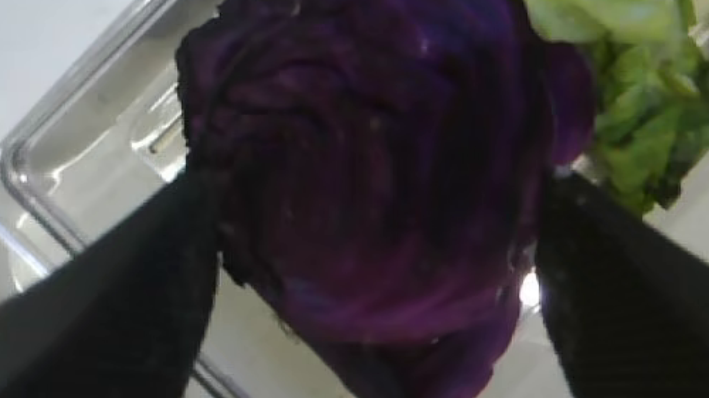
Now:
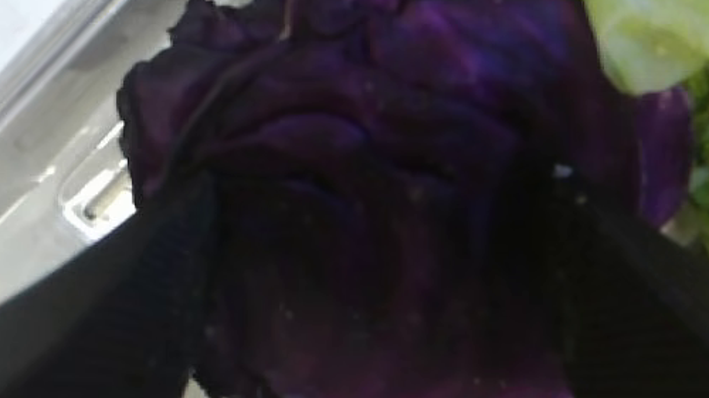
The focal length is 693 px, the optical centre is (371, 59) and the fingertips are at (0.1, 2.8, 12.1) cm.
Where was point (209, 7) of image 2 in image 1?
out of view
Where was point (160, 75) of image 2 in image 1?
[209, 37]
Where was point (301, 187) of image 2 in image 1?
[299, 120]
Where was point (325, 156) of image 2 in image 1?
[318, 96]
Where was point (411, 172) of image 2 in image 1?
[374, 108]
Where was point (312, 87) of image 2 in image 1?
[313, 47]
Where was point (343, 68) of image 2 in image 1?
[334, 35]
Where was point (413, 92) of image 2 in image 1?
[380, 53]
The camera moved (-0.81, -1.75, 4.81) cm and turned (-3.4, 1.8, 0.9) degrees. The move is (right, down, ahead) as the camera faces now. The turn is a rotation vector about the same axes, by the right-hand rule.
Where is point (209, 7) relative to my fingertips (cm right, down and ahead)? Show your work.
Same point in image 1: out of view, so can't triangulate
Depth: about 12.1 cm
Right of the camera = (x - centre x) * depth / focal length = (209 - 371) * 12.1 / 693 = -2.8 cm
Down from the camera = (y - centre y) * depth / focal length = (7 - 59) * 12.1 / 693 = -0.9 cm
Offset = (right, down, depth) - fingertips = (-2.8, -0.9, 12.1) - (0.1, 2.8, 12.1) = (-2.9, -3.7, 0.0) cm
Would closing now pinch that exact spot? no
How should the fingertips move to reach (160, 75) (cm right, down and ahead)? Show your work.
Same point in image 1: (209, 37)
Lens distortion: small
Without the rotation = (209, 37) rotated by (3.4, -1.8, -0.9) degrees = (185, -2)
Parallax in y = -2 - 75 = -77 px
Pixels from centre = -2 - 59 = -61 px
Depth = (focal length * move down - pixels from centre * move ahead) / parallax = (693 * (-1.75) - (-61) * 4.81) / (-77) = (-1212.75 - (-293.41)) / (-77) = -919.34 / (-77) = 11.9 cm
Right of the camera = (x - centre x) * depth / focal length = (160 - 371) * 11.9 / 693 = -3.6 cm
Down from the camera = (y - centre y) * depth / focal length = (75 - 59) * 11.9 / 693 = 0.3 cm
Offset = (right, down, depth) - fingertips = (-3.6, 0.3, 11.9) - (0.1, 2.8, 12.1) = (-3.7, -2.5, -0.2) cm
Would closing now pinch that exact spot? no
